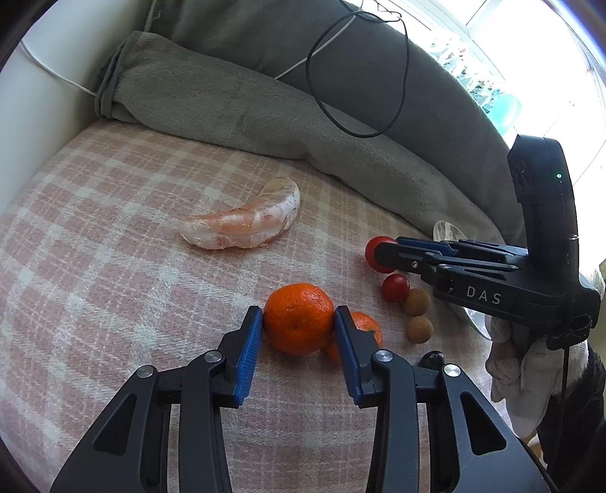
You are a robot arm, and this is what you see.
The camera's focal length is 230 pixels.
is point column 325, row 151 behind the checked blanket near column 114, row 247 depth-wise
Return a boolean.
true
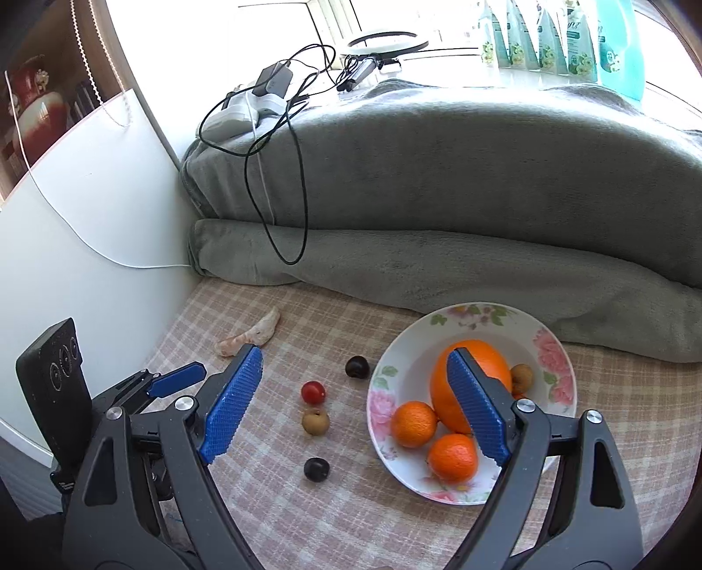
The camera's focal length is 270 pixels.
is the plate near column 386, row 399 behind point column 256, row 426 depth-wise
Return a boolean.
false
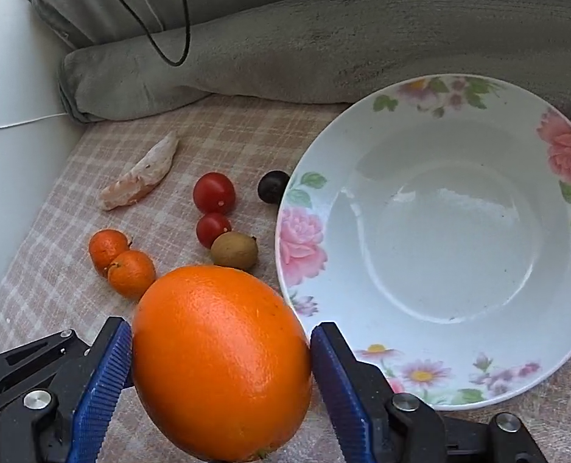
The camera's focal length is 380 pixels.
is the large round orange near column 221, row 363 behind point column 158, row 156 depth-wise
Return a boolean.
false
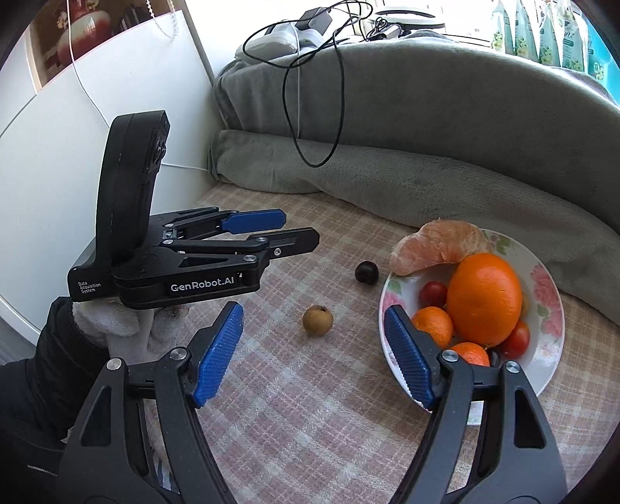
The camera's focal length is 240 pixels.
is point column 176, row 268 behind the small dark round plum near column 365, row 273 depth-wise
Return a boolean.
false
